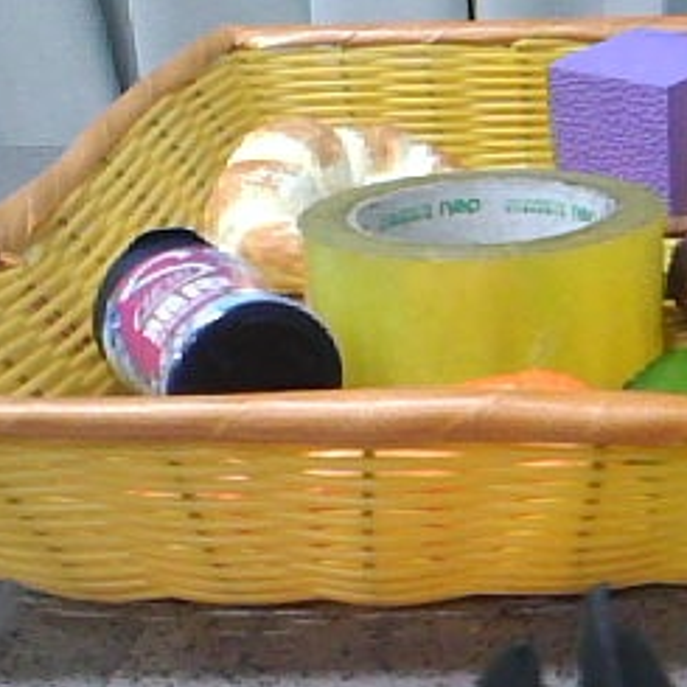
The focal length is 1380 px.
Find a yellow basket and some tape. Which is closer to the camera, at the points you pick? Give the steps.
Yellow basket: at (147, 511), depth ≈ 28.2 cm
Tape: at (452, 276), depth ≈ 37.0 cm
Comparison: 28.2 < 37.0
Closer to the camera: yellow basket
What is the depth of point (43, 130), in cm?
78.5
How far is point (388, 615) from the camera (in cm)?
31.5
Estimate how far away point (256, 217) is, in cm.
47.9
